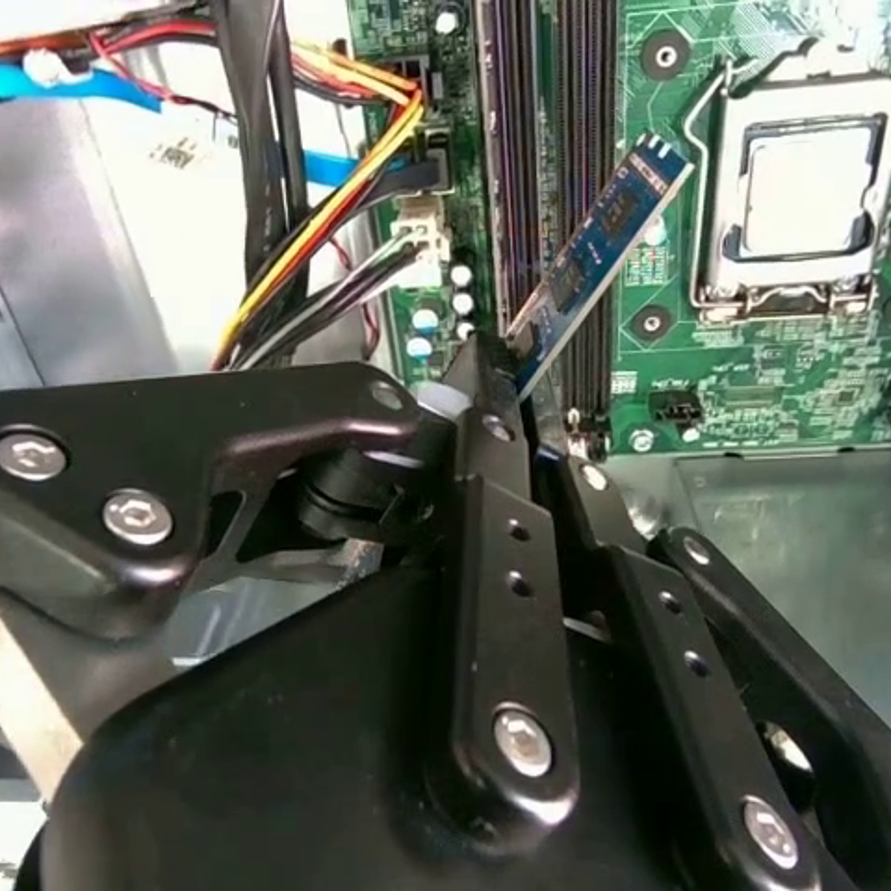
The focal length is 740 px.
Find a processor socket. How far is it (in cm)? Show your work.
Location: (808, 134)
Opposite edges: (776, 314), (823, 45)
Apparent size = √((823 − 776)² + (314 − 45)²) = 273 px
Real size ≈ 7.3 cm
Depth = focal length × real size ÷ apparent size = 740 × 7.3 ÷ 273 = 19.8 cm
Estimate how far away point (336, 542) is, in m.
0.114
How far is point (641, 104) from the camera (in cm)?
19.4
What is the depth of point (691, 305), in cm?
22.4
